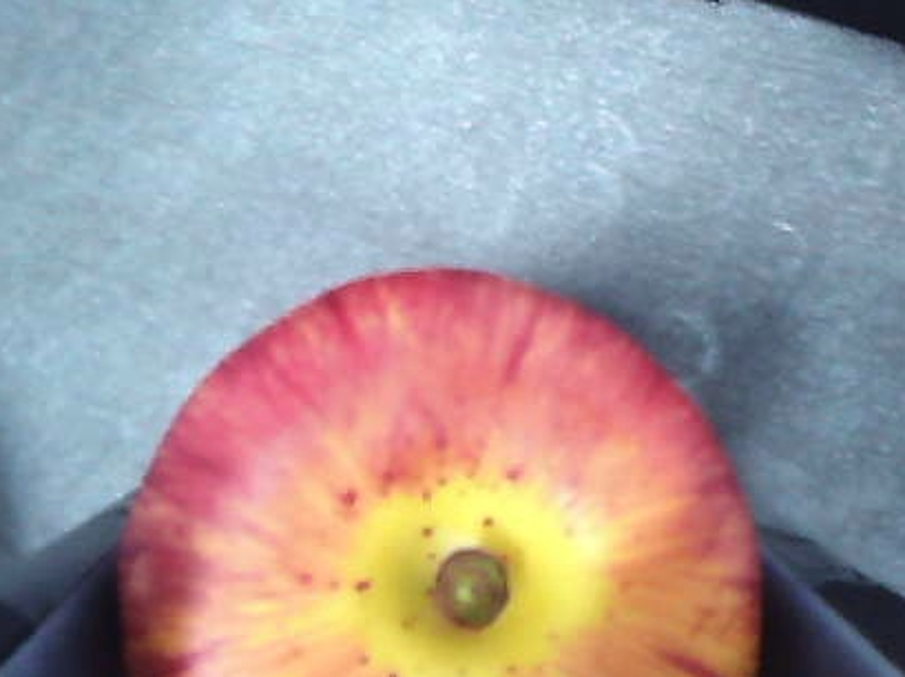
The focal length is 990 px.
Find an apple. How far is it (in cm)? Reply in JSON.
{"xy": [441, 525], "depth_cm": 9.4}
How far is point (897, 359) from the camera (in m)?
0.163
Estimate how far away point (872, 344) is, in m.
0.164
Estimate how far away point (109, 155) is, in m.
0.181
